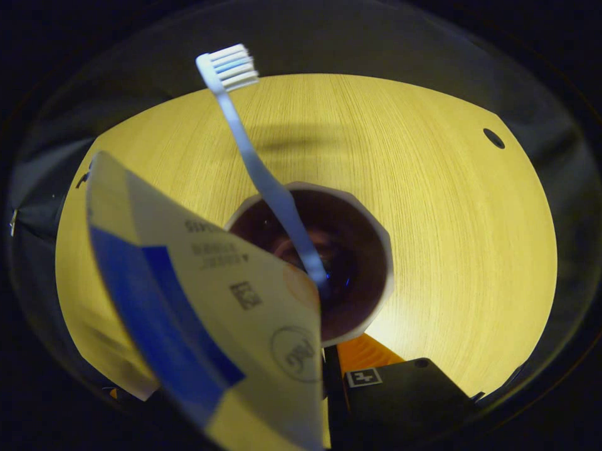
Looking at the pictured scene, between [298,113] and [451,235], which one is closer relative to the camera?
[451,235]

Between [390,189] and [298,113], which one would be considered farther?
[298,113]

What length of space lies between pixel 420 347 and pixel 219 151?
33.5cm

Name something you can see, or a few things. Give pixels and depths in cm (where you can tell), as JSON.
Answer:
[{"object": "toothbrush", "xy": [262, 178]}, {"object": "cup", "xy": [369, 219], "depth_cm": 9.0}, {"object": "toothpaste", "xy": [202, 300]}]

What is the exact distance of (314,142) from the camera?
0.693ft

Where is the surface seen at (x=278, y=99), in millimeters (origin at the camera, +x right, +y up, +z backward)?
(-33, 210, -241)

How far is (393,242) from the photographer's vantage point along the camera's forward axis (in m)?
0.174

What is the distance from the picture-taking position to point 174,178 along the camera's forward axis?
0.211 m

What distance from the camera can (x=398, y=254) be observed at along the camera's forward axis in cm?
17.0

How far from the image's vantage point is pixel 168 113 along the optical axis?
0.263 meters

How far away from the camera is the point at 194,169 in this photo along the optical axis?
212 mm

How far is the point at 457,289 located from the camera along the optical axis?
153 millimetres

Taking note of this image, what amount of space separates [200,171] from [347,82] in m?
0.284

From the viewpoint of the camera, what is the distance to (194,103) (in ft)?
0.861

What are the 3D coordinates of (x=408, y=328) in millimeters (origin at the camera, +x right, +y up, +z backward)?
(102, -110, -147)

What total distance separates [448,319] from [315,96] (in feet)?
1.194

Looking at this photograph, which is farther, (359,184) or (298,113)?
(298,113)

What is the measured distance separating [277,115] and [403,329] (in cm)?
31.4
